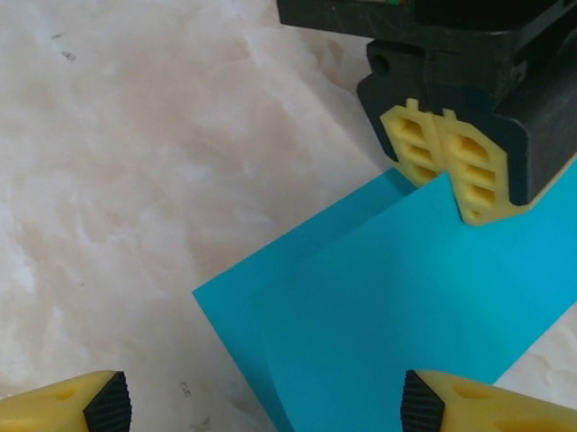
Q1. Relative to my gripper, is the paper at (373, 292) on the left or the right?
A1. right

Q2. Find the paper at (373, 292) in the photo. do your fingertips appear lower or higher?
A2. lower

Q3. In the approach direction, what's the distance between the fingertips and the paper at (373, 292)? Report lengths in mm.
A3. approximately 46 mm

